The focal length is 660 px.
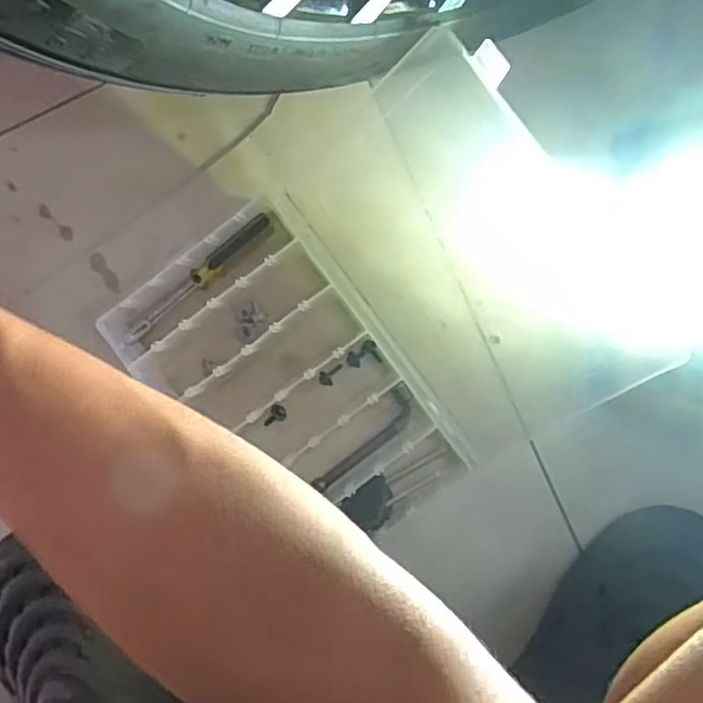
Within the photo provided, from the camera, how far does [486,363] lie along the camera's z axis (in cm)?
53.0

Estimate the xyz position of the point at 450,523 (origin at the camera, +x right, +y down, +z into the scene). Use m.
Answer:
(0.076, 0.131, 0.513)

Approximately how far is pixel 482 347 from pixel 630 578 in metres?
0.197

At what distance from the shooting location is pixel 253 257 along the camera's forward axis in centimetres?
55.2

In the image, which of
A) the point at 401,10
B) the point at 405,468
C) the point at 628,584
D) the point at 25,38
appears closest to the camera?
the point at 25,38

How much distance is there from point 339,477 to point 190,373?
0.499 feet

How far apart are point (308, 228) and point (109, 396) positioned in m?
0.324

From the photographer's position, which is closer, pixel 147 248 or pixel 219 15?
pixel 219 15

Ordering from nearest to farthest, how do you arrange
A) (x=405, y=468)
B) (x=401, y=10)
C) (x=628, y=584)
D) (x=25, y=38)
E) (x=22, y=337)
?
(x=22, y=337) → (x=25, y=38) → (x=401, y=10) → (x=628, y=584) → (x=405, y=468)

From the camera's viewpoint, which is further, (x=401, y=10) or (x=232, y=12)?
(x=401, y=10)

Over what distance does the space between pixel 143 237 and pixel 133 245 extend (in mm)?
11

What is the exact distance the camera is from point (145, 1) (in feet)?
0.948

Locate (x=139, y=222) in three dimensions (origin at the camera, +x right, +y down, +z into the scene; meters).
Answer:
(-0.182, -0.111, 0.563)

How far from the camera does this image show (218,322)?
565 millimetres

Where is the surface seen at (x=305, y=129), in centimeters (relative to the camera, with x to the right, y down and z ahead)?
(-3.7, -18.0, 53.1)

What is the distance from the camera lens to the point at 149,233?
562 mm

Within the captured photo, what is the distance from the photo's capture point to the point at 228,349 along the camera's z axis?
56.3cm

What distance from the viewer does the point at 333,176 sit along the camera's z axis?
52.1 centimetres

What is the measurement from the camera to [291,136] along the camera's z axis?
53.6 centimetres

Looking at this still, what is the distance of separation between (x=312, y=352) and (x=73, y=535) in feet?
1.148

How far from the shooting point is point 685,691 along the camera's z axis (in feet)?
0.683

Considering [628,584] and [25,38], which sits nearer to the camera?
[25,38]

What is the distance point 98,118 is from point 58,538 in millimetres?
444
